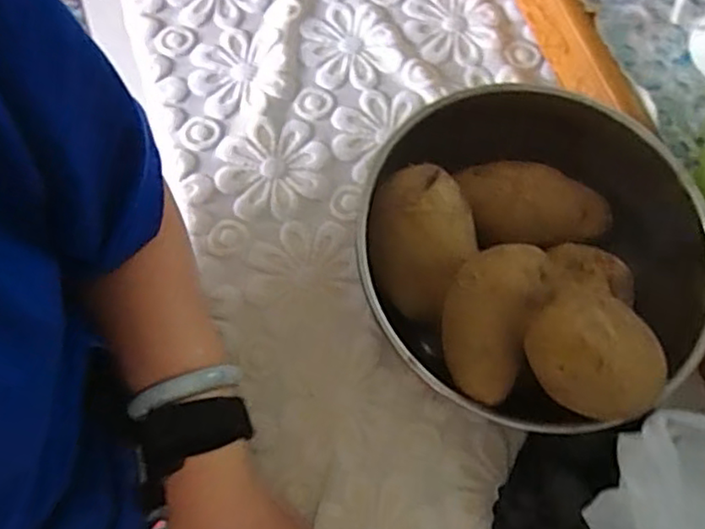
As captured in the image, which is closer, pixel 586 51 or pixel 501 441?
pixel 501 441

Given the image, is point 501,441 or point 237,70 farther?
point 237,70

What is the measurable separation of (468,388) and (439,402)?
0.295 feet

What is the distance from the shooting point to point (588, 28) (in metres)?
0.520

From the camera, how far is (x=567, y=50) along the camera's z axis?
21.14 inches

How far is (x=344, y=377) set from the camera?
1.518ft

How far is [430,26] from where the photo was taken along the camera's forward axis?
575 mm

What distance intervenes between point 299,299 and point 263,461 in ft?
0.386

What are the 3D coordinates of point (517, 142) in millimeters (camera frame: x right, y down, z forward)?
(127, -94, 492)

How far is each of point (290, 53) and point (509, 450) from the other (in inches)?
14.58

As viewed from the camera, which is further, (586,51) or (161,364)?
(586,51)

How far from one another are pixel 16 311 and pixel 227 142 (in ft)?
0.883

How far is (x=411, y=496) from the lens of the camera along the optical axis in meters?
0.435

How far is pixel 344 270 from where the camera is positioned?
19.29 inches

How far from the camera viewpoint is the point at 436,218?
0.419 m

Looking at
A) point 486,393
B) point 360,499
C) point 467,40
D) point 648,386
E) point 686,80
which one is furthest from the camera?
point 467,40

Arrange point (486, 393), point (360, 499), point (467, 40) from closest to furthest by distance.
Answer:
point (486, 393), point (360, 499), point (467, 40)

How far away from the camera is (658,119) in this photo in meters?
0.486

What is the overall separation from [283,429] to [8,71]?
291 millimetres

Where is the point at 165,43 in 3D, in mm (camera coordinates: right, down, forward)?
(-164, -193, 547)

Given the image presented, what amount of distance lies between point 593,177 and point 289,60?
0.888 feet

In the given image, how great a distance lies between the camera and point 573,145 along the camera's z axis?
47.4 cm

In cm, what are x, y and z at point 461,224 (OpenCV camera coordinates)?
(7.2, -2.7, 42.1)
